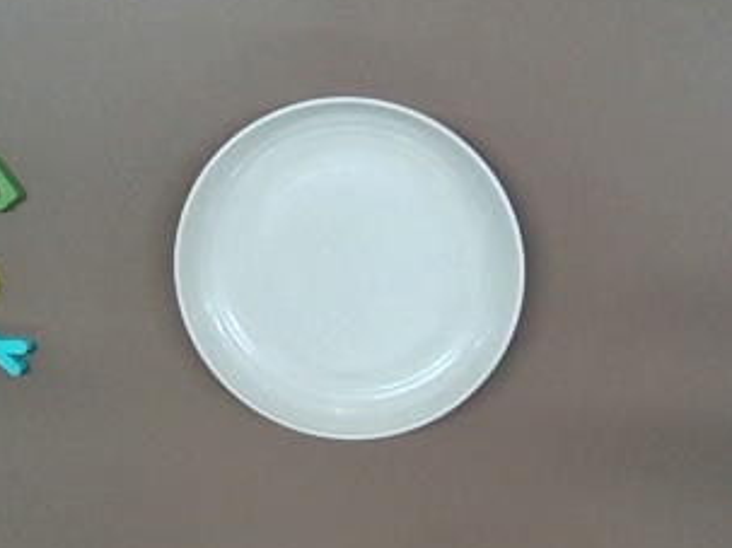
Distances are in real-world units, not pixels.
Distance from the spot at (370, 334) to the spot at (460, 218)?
That's roughly 0.089 m.
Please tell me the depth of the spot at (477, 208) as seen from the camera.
Looks like 0.528 m.
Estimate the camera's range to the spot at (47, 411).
Around 0.597 m.
